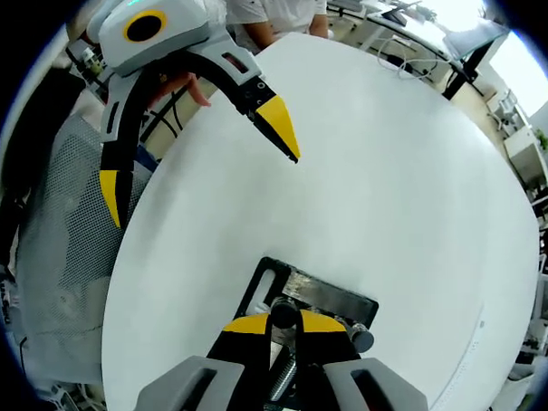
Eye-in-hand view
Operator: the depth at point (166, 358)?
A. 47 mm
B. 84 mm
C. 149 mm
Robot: C. 149 mm
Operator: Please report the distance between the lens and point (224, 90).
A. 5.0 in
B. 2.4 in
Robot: A. 5.0 in
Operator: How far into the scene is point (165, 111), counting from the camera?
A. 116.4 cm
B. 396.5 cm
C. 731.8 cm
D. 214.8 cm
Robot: A. 116.4 cm
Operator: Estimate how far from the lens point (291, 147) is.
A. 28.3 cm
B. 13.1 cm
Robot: B. 13.1 cm
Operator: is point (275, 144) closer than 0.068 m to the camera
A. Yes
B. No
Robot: B. No
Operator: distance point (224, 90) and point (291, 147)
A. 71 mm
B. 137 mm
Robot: A. 71 mm
